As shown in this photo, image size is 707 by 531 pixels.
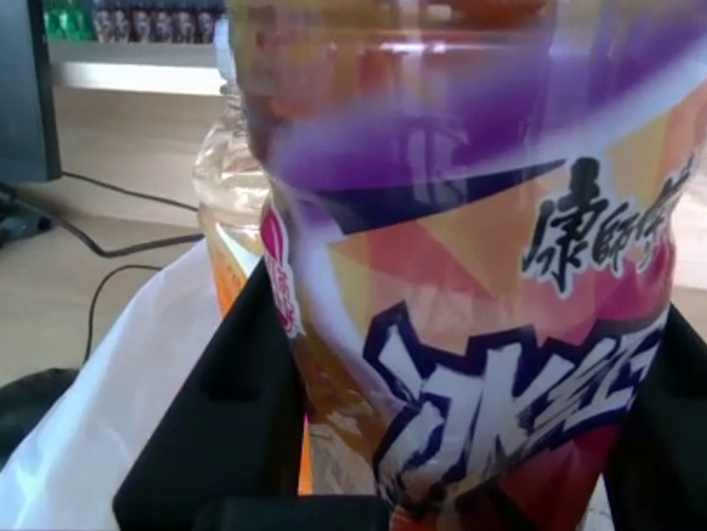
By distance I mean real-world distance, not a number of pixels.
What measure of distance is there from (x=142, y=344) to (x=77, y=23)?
1704 mm

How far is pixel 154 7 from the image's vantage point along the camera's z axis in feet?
5.577

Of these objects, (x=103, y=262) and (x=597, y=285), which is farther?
(x=103, y=262)

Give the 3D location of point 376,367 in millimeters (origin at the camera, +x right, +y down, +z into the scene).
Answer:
(3, 13, 75)

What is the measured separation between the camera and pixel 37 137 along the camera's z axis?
40.2 centimetres

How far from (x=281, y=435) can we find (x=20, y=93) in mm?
399

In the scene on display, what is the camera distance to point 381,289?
6.9 centimetres

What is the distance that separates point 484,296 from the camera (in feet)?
0.219

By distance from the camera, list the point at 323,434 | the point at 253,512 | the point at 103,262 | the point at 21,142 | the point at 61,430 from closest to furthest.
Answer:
the point at 253,512 → the point at 323,434 → the point at 61,430 → the point at 21,142 → the point at 103,262

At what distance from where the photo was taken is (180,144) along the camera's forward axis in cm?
53.9

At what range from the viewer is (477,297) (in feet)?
0.219

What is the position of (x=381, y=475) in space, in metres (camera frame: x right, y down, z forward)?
(0.004, 0.032, 0.087)

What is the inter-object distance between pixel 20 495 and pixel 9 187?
18.75 inches

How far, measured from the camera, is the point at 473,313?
6.8cm

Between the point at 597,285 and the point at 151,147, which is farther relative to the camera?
the point at 151,147

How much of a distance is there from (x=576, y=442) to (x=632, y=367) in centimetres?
1.4

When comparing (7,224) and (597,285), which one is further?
(7,224)

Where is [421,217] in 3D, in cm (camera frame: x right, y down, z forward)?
(0.7, -0.5, 6.3)

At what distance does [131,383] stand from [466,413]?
195 millimetres

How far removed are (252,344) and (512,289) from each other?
0.045 metres

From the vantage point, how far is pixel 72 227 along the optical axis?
0.588 metres

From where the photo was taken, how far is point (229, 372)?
88mm

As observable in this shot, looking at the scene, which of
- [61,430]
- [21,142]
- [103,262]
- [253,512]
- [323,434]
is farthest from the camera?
[103,262]
